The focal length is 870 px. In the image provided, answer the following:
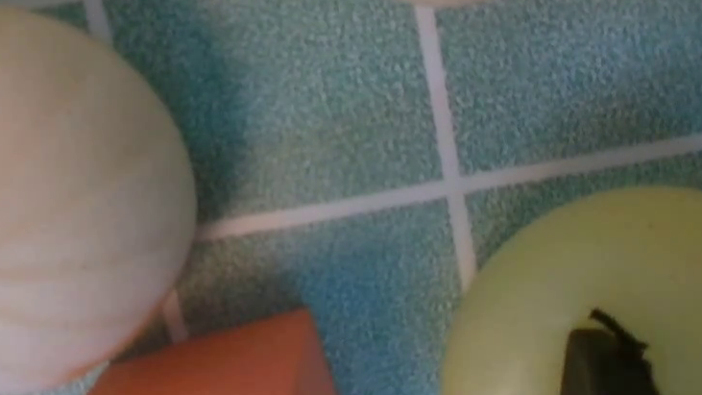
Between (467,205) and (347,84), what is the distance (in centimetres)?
2.7

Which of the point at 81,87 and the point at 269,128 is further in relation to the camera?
the point at 269,128

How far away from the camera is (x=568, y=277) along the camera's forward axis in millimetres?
114

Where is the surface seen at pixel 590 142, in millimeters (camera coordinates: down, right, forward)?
(-8, 37, 133)

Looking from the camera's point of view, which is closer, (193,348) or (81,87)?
(81,87)

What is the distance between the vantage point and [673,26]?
0.13 metres

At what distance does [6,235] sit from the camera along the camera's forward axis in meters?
0.10

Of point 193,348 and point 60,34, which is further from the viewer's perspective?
point 193,348

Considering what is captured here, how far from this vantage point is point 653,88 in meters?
0.13

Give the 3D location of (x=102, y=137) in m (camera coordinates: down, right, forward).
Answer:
(-0.007, -0.030, 0.104)

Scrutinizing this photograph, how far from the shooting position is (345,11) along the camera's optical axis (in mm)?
128

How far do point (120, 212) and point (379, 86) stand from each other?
0.147 feet

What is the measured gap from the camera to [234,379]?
118mm

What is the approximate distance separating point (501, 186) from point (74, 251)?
0.07 m

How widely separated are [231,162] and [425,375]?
4.7 cm

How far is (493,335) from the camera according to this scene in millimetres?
118

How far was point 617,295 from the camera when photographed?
0.11 meters

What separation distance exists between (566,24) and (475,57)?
0.046 feet

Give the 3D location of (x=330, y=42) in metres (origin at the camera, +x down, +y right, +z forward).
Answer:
(-0.023, -0.003, 0.129)

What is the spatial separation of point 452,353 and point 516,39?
4.7 cm

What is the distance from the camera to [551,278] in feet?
0.38
